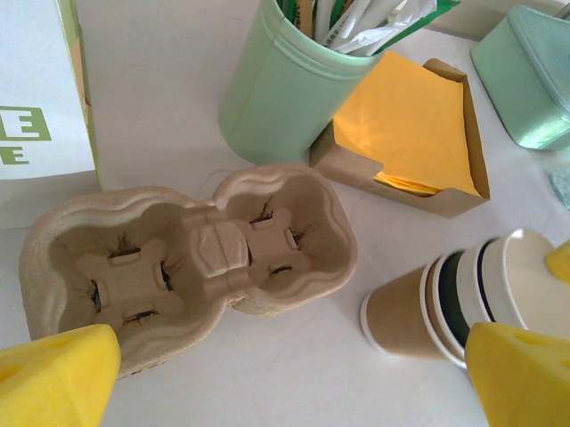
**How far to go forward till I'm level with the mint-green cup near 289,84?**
About 21.5 cm.

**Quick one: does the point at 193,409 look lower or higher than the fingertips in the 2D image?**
Lower.

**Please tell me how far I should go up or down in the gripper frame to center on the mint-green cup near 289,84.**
Up: 4.4 cm.

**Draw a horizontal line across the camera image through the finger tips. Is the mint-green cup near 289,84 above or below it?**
Above.

